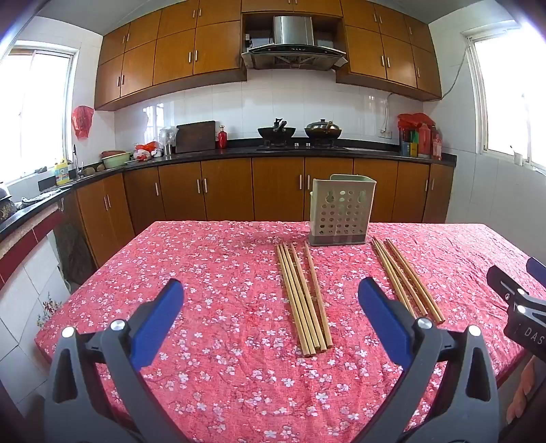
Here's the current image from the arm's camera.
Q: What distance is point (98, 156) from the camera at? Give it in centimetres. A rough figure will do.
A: Measured from the camera, point (98, 156) is 158 cm away.
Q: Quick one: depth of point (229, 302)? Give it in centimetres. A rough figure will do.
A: Point (229, 302) has a depth from the camera of 28 cm.
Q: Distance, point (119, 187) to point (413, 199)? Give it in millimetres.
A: As the crow flies, point (119, 187) to point (413, 199) is 2516 mm.
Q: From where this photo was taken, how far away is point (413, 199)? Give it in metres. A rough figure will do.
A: The camera is separated from point (413, 199) by 1.53 m.
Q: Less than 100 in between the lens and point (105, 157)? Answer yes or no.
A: yes
